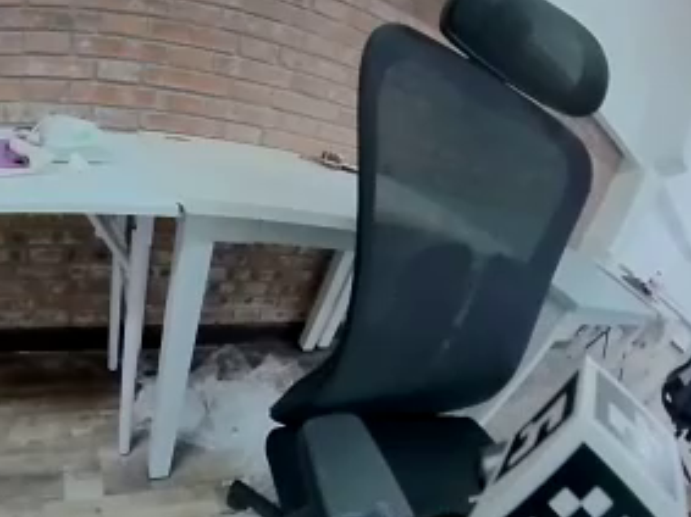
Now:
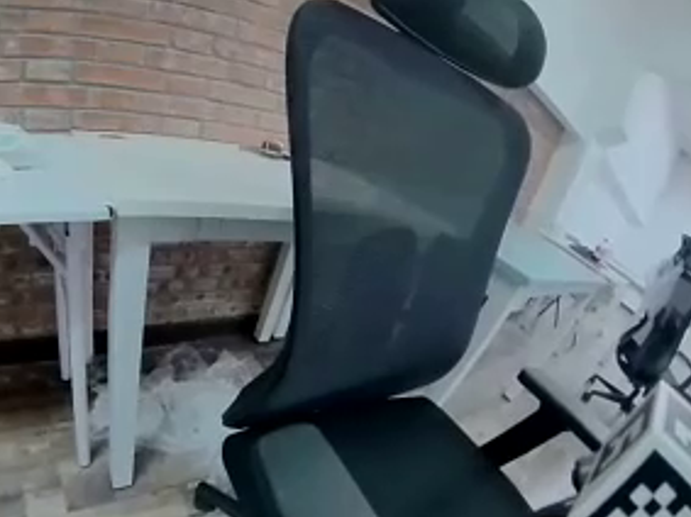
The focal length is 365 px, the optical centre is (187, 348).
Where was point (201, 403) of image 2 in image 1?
[242, 403]
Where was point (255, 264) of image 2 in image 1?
[305, 272]
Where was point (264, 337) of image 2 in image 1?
[309, 346]
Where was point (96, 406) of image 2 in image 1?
[141, 397]
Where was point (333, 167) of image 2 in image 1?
[395, 181]
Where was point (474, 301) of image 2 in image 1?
[526, 324]
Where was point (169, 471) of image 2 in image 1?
[205, 467]
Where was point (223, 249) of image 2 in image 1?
[275, 255]
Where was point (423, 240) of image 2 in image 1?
[479, 259]
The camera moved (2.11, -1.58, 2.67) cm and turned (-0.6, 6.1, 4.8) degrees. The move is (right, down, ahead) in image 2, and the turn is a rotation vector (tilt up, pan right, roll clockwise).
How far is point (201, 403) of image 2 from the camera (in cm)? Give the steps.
Same point in image 1: (242, 403)
Lens distortion: small
With the camera's turn undone = (242, 403) rotated by (0.6, -6.1, -4.8) degrees = (207, 395)
Parallax in y = 395 - 403 = -8 px, too small to triangulate
Estimated depth ~ 108.8 cm
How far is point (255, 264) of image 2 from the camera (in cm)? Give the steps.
Same point in image 1: (305, 272)
Lens distortion: small
With the camera's turn undone = (305, 272) rotated by (0.6, -6.1, -4.8) degrees = (257, 262)
Parallax in x = 257 - 255 = 2 px, too small to triangulate
Estimated depth ~ 134.8 cm
